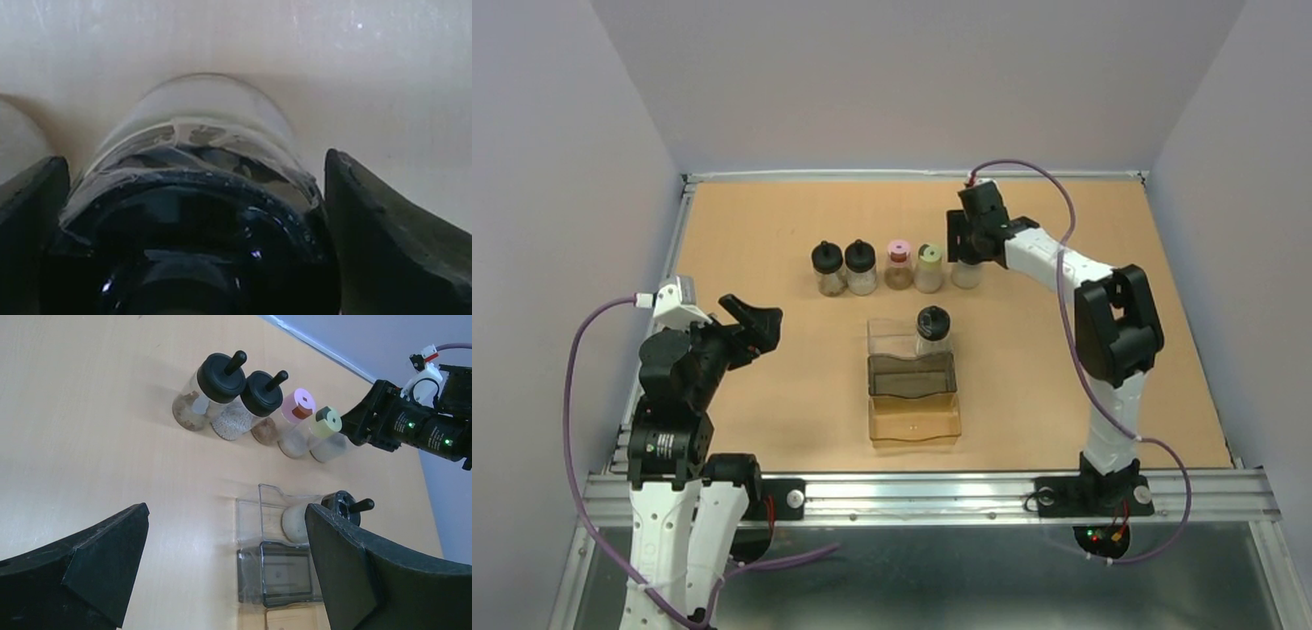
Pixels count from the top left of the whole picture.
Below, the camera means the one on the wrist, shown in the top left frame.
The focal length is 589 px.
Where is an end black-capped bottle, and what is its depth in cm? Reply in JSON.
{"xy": [187, 283], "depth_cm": 9.2}
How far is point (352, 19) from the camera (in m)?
0.206
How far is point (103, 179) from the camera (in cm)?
10.7
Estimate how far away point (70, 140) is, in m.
0.214
